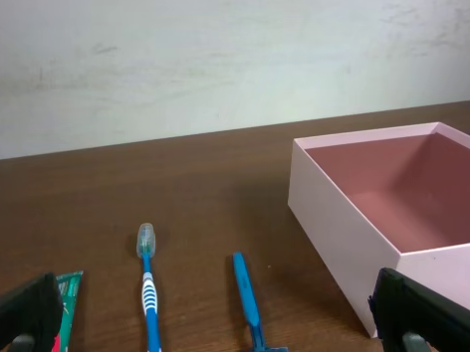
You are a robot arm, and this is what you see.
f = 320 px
When the gripper slides sideways to push the toothbrush at <146, 234>, which side of the gripper leads, left or right, from the camera's view?
left
Tracing a straight line with your finger from the toothbrush at <146, 234> toward the blue razor at <249, 303>, do you move left or right?
right
